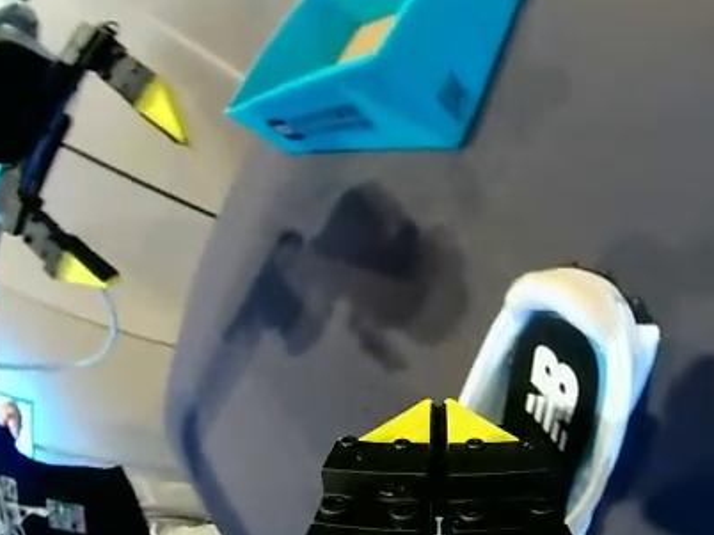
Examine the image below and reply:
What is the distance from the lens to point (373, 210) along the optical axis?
0.416m

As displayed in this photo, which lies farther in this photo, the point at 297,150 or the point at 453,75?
the point at 297,150

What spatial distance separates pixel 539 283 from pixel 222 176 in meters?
1.589

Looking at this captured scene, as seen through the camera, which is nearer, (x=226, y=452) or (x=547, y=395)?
(x=547, y=395)

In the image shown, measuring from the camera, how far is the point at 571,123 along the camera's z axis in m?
0.272

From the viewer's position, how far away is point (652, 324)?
18.6 centimetres

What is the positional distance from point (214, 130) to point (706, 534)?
179.6 centimetres

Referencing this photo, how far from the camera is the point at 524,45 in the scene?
33.7 cm

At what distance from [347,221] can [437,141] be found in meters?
0.145

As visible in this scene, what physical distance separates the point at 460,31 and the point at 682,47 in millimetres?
225

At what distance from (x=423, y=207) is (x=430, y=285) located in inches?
3.32

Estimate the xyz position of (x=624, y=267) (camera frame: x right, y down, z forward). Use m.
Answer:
(0.183, 0.000, 0.212)

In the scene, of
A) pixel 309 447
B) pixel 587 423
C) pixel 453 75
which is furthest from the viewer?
pixel 309 447

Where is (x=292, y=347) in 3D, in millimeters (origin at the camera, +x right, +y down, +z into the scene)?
(-82, 97, 451)

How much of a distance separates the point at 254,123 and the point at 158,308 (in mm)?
1425

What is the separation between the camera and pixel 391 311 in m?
0.354

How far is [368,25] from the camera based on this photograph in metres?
0.602

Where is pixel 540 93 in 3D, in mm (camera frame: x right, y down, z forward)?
(171, -172, 303)

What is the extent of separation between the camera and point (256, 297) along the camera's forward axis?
55.0 cm

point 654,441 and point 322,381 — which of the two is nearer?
point 654,441

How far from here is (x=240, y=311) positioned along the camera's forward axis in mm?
577

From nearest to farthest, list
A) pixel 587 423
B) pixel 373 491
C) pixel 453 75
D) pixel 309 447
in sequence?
pixel 373 491
pixel 587 423
pixel 453 75
pixel 309 447

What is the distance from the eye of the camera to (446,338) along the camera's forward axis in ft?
0.990
